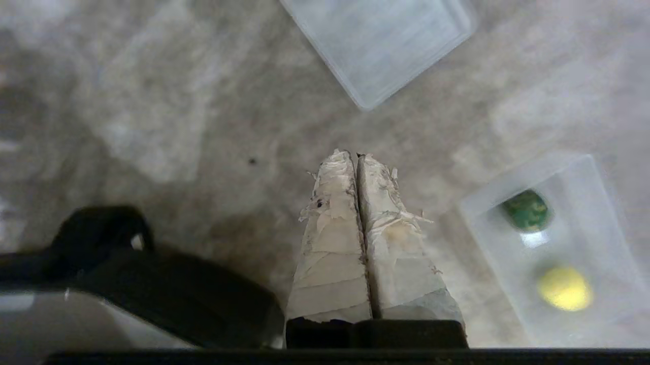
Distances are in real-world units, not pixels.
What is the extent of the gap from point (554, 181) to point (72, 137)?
72.1cm

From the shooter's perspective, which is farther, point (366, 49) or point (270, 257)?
point (270, 257)

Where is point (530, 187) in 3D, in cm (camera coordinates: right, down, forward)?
(29.7, 0.4, 46.9)

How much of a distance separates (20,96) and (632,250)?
94.7 centimetres

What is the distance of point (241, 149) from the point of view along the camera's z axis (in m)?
0.482

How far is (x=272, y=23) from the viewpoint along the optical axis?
17.07 inches

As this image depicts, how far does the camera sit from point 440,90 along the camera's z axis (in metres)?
0.450

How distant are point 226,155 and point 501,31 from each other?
1.371 feet

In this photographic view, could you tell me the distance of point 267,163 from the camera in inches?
19.14

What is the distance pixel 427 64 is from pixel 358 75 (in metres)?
0.095

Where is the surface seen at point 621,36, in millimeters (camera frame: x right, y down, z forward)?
(380, -192, 414)

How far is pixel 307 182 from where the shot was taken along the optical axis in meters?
0.492

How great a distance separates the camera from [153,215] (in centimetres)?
52.0

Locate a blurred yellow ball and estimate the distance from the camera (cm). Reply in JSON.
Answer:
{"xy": [564, 288], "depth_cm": 50.3}

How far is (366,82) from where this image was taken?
44.9 centimetres

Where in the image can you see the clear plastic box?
[584, 192]

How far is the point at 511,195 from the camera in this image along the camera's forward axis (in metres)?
0.469

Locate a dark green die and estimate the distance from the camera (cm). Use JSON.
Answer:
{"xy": [526, 210], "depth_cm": 45.4}

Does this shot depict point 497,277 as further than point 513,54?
Yes
